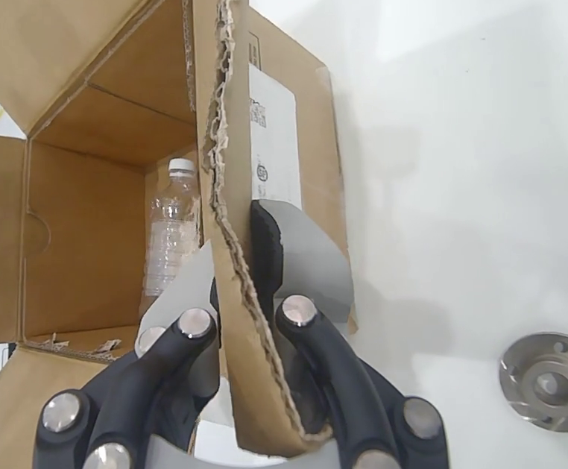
Looking at the spot at (169, 48) and the spot at (270, 179), what sits nearer the lens is the spot at (270, 179).
Between the spot at (437, 285) and the spot at (525, 349), the one that comes first in depth is the spot at (525, 349).
A string stretched from the spot at (505, 372) to the spot at (525, 349) would measure 0.8 inches.
